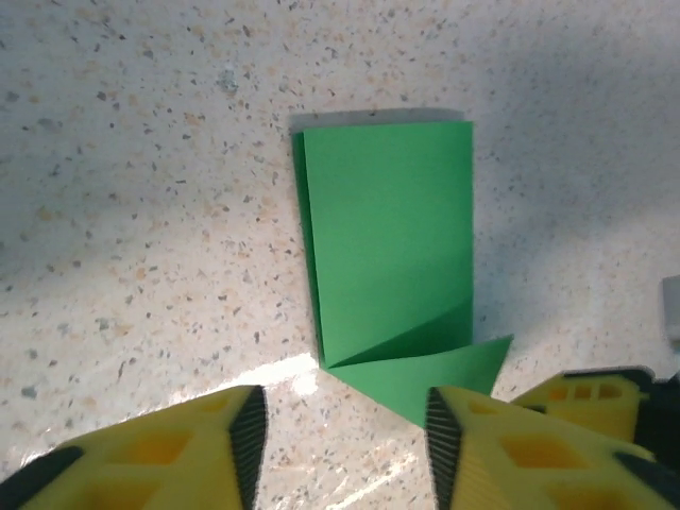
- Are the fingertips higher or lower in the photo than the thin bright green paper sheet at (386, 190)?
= lower
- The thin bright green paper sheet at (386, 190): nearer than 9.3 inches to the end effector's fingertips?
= yes
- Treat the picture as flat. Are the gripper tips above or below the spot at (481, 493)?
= above
